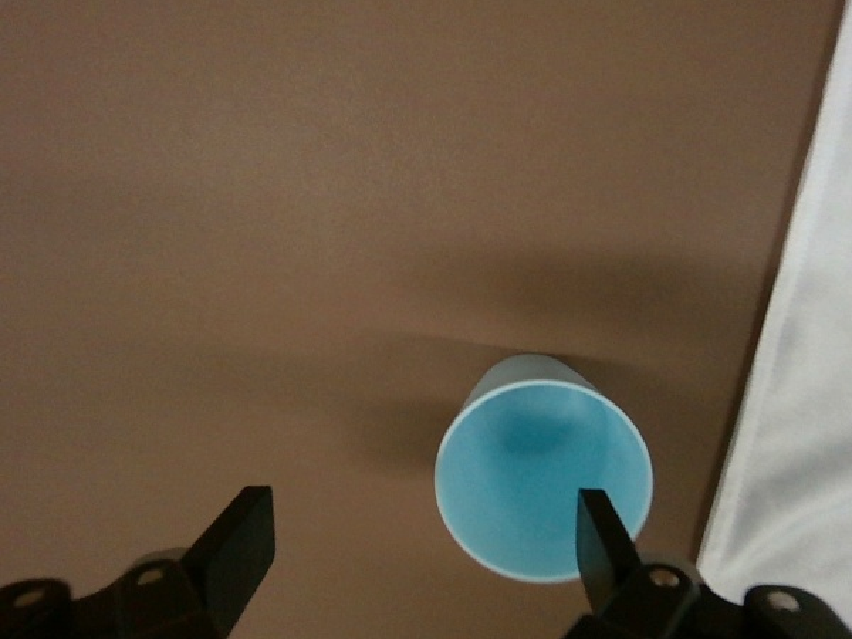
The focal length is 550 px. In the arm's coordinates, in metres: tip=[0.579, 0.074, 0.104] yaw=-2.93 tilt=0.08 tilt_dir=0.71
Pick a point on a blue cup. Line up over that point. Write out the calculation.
Blue cup: pixel (534, 436)
Going straight down, the gripper lands at: (439, 466)
Offset right in the image ≈ 0.040 m
Offset up in the image ≈ -0.013 m (as if seen from straight overhead; perspective puts the point's pixel above the landing spot)
Image right, in the arm's axes = (cos(yaw), sin(yaw)) = (cos(-2.93), sin(-2.93)) = (-0.978, -0.210)
Image up, in the arm's axes = (-sin(yaw), cos(yaw)) = (0.210, -0.978)
Move = offset right * image right + offset up * image up = 0.040 * (-0.978, -0.210) + (-0.013) * (0.210, -0.978) = (-0.042, 0.004) m
Target = tip + move = (0.579, 0.074) + (-0.042, 0.004) = (0.537, 0.078) m
Length of the move = sqrt((-0.042)^2 + 0.004^2) = 0.042 m
Lined up to begin with (within 0.02 m)? 0.042 >= 0.02, so no
